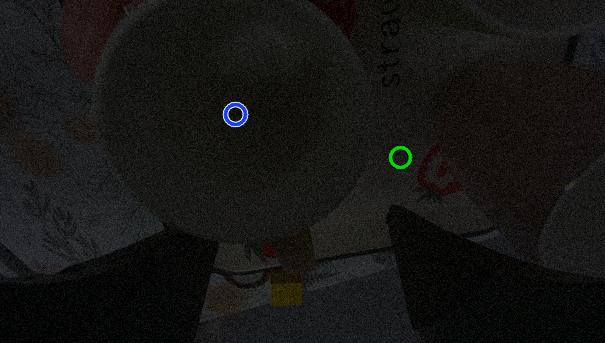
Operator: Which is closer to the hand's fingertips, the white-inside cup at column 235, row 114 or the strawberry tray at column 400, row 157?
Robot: The white-inside cup.
